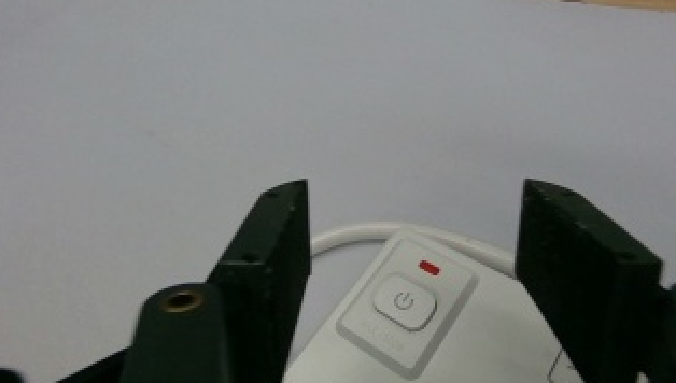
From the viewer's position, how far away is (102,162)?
0.823 ft

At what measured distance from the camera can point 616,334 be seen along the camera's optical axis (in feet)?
0.229

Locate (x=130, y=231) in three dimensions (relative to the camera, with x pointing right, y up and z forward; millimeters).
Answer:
(-92, -18, 216)

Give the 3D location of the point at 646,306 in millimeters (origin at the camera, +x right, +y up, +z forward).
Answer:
(47, -18, 68)

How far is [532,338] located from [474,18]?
201 mm

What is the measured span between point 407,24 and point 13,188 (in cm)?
23.1

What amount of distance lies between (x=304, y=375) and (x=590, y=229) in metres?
0.091

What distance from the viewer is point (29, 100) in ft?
1.003

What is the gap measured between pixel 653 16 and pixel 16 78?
15.51 inches

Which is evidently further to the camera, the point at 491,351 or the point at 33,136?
the point at 33,136

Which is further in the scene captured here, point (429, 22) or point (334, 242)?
point (429, 22)

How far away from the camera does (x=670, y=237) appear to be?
159 millimetres

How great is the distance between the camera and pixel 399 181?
20.2 cm

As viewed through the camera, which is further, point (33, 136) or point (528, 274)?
point (33, 136)

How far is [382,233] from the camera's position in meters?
0.185

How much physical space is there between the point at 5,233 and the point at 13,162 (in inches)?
2.10

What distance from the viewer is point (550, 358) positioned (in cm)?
12.2

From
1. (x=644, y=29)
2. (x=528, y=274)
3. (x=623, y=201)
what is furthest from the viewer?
(x=644, y=29)

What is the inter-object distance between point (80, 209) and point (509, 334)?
20.1cm

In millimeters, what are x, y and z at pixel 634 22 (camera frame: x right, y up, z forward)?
(158, 90, 236)

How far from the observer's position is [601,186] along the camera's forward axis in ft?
0.587

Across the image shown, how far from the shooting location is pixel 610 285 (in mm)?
69

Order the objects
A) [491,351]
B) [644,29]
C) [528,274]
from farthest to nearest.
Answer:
[644,29] → [491,351] → [528,274]
